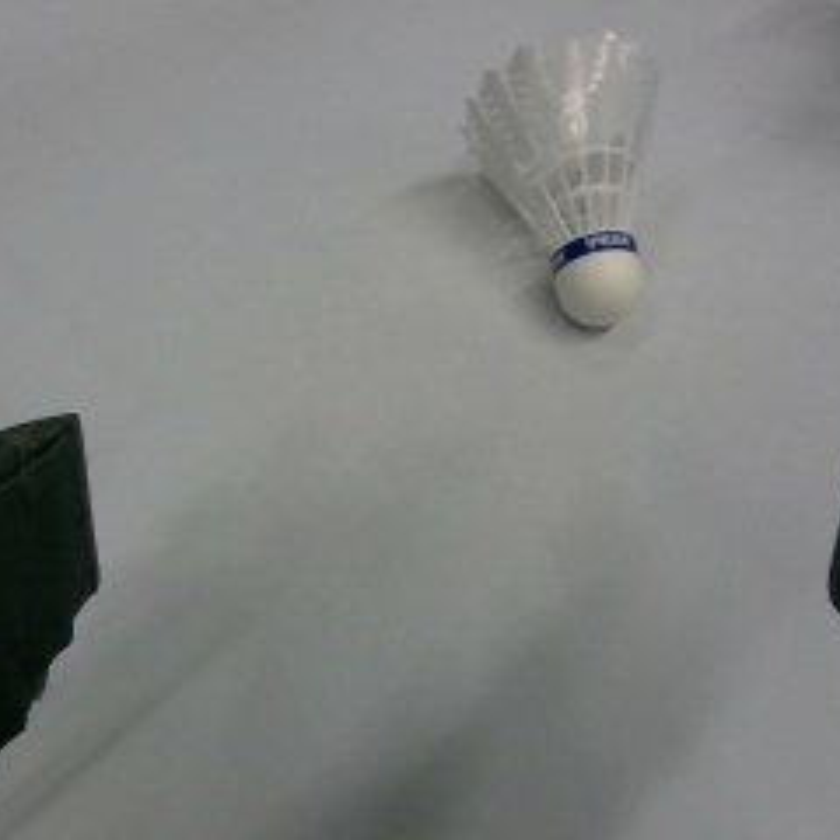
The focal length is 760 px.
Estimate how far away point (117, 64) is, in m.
0.295
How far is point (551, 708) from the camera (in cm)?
17.2
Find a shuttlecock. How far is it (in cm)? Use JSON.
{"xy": [568, 148], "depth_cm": 22.2}
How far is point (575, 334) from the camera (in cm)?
23.3
